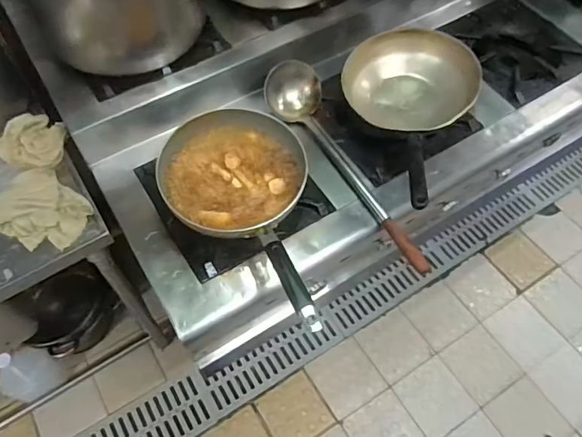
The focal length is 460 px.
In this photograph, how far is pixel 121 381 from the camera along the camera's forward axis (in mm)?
1670

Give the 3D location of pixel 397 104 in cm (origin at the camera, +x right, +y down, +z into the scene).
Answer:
(26.3, -28.3, 115.6)

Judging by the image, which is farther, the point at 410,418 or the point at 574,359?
the point at 574,359

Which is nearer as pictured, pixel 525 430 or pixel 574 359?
pixel 525 430

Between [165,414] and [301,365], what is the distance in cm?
52.7

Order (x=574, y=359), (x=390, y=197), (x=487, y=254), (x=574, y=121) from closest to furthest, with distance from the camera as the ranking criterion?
(x=390, y=197), (x=574, y=121), (x=574, y=359), (x=487, y=254)

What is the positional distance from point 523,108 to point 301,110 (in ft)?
1.875

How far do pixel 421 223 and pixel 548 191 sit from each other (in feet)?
4.537

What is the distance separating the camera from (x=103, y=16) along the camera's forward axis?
899 millimetres

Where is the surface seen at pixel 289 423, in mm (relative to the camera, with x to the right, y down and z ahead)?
(-6, 736, 1647)

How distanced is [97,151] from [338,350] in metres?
1.202

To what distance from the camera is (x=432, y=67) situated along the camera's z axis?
1082mm

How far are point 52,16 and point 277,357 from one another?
134.8cm

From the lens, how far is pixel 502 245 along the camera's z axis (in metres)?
2.093

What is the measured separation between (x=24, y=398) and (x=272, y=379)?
0.849 m

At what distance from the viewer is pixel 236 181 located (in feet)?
3.092

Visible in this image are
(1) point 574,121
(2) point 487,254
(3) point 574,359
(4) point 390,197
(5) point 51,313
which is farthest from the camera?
(2) point 487,254

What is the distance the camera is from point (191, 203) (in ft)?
2.994

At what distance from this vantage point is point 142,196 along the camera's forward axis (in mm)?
986

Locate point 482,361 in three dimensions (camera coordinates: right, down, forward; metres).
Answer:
(0.746, 0.558, 1.832)

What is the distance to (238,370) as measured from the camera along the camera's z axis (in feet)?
5.658

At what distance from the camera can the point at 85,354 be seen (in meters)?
1.718

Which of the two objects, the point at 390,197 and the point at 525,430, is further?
the point at 525,430
